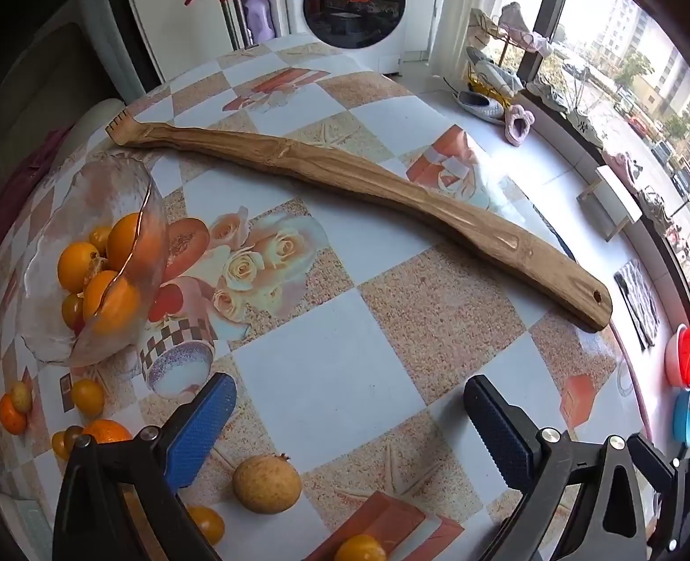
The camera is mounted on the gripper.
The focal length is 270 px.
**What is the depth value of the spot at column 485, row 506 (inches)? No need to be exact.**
Maybe 3 inches.

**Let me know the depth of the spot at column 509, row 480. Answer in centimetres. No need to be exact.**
It's roughly 6 centimetres from the lens.

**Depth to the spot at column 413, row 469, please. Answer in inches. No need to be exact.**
It's about 4 inches away.

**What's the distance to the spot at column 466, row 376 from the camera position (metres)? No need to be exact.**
Its depth is about 0.11 metres.

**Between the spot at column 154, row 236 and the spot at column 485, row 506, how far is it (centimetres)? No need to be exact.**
About 20 centimetres, straight-line.

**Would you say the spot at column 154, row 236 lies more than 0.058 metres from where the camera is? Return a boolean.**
True

